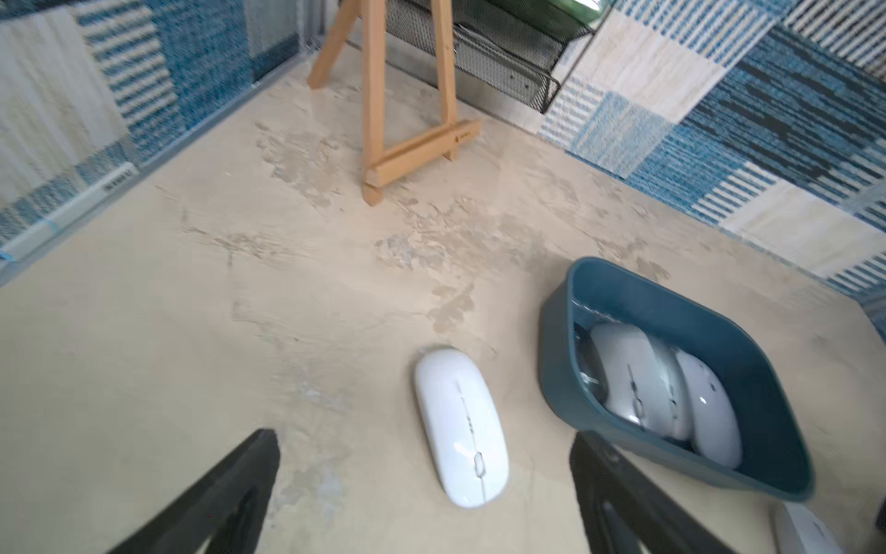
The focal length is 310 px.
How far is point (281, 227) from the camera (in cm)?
30.8
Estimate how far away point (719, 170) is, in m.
0.544
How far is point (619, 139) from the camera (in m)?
0.552
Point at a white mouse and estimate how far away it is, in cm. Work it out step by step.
Location: (463, 425)
Opposite edges: (428, 437), (498, 416)
Apparent span = sqrt((498 - 428)^2 + (437 - 416)^2) = 73 px
True span: about 5.6 cm
Depth = focal length * true span / apparent span = 310 * 5.6 / 73 = 23.8 cm
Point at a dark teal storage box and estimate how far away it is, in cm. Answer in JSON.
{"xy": [601, 287], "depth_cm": 34.2}
